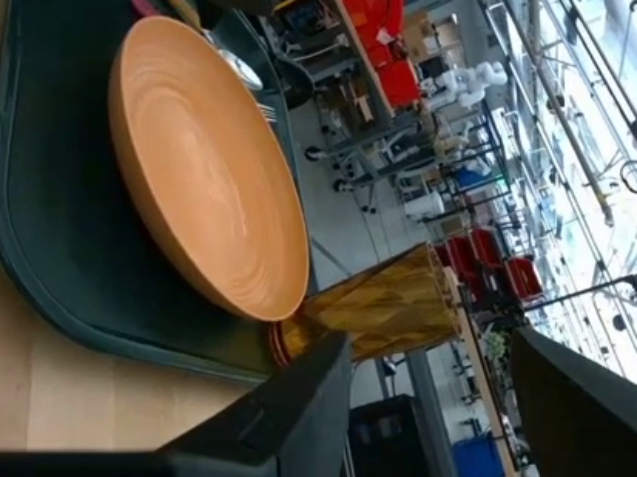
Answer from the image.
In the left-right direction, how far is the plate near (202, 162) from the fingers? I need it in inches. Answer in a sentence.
Relative to the jaws, the side-to-side position of the plate is 6.3 inches left.
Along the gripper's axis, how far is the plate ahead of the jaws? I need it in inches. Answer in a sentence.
The forward offset of the plate from the gripper's fingertips along the tool axis is 12.7 inches.
